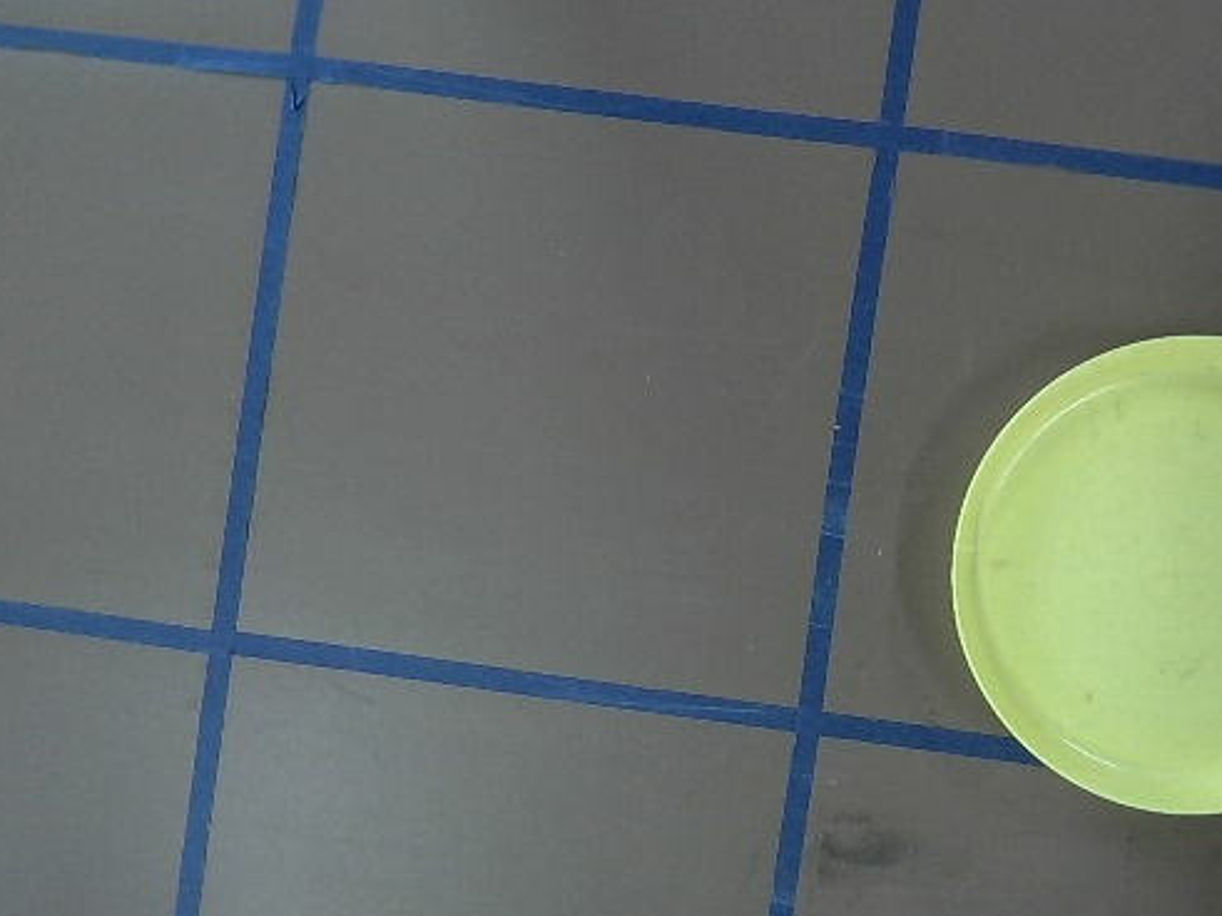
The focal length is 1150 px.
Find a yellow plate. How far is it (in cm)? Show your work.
Pixel: (1190, 568)
Opposite edges: (1193, 337), (1193, 812)
Apparent size = 812 - 337 = 475 px
Actual size ≈ 18.5 cm
Depth = focal length * actual size / apparent size = 1150 * 18.5 / 475 = 44.8 cm
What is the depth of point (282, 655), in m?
0.47
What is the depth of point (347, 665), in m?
0.47
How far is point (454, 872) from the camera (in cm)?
47.4
